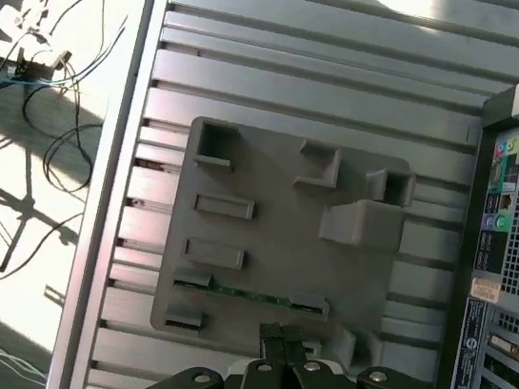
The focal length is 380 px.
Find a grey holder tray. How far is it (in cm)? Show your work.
Position in the image: (285, 231)
Opposite edges: (171, 223), (390, 270)
Size in pixels = √((390 - 171)² + (270 - 223)²) = 224 px
True size ≈ 21.5 cm
Depth = focal length · true size / size in pixels = 380 · 21.5 / 224 = 36.5 cm
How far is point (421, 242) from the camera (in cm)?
37.0
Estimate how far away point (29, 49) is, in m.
1.182
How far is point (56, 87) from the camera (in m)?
1.194
